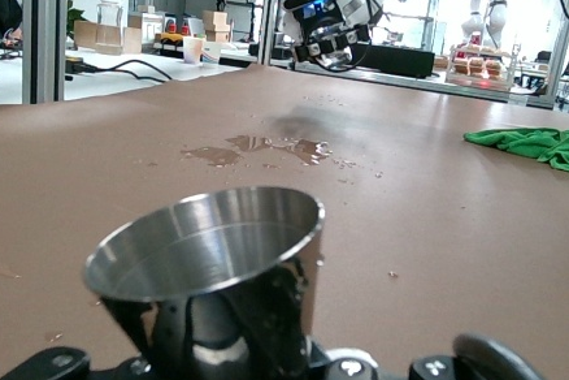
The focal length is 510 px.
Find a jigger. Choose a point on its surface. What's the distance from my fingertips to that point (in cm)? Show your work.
Where the fingertips would meet: pixel (265, 344), depth ~ 16.4 cm
Jigger: pixel (199, 316), depth ~ 8.9 cm
Forward = object depth - fingertip depth = 8.9 - 16.4 = -7.5 cm
Right of the fingertips ~ -0.7 cm
Down from the fingertips ~ -3.3 cm
Total distance = sqrt(forward**2 + right**2 + down**2) = sqrt((-7.5)**2 + (-0.7)**2 + (-3.3)**2) = 8.2 cm
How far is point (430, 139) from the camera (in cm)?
87.8
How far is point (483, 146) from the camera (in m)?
0.88
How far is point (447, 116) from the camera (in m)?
1.19
